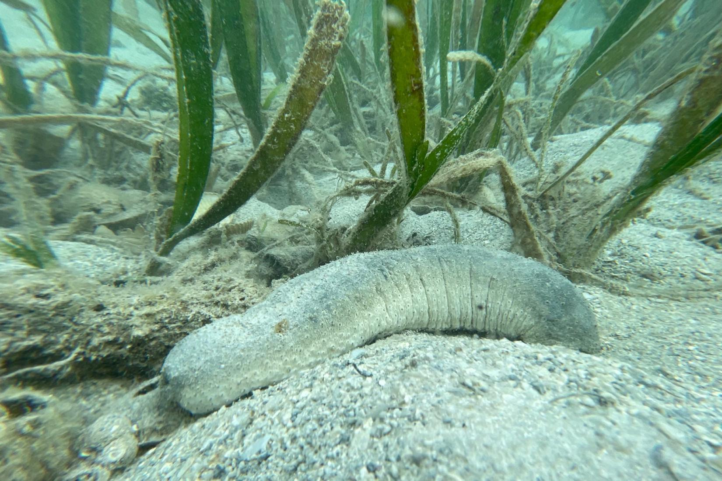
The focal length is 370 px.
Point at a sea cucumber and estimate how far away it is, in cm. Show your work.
Pixel: (375, 314)
Edges: (165, 360), (573, 285)
Apparent span = sqrt((573 - 165)^2 + (360 - 285)^2) = 415 px
True span ≈ 19.0 cm
Depth = focal length * true span / apparent span = 370 * 19.0 / 415 = 16.9 cm
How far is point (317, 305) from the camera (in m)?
0.163
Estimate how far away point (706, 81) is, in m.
0.158
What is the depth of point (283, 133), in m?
0.172
